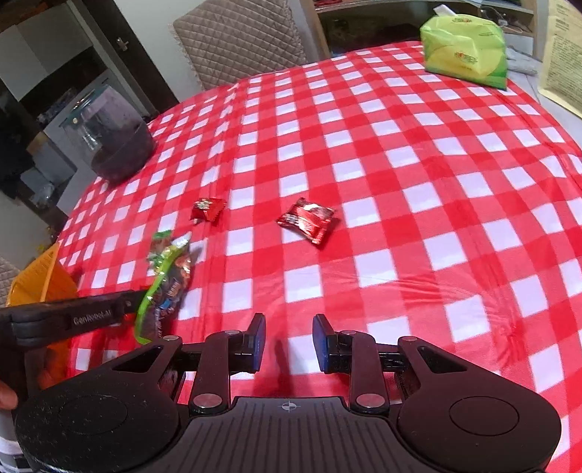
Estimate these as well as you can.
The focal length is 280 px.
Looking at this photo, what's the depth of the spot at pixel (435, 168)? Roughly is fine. Approximately 235 millimeters.
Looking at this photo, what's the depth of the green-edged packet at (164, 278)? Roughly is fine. Approximately 227 millimeters.
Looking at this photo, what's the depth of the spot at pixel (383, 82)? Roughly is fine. Approximately 350 millimeters.
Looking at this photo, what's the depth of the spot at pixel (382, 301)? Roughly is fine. Approximately 185 millimeters.
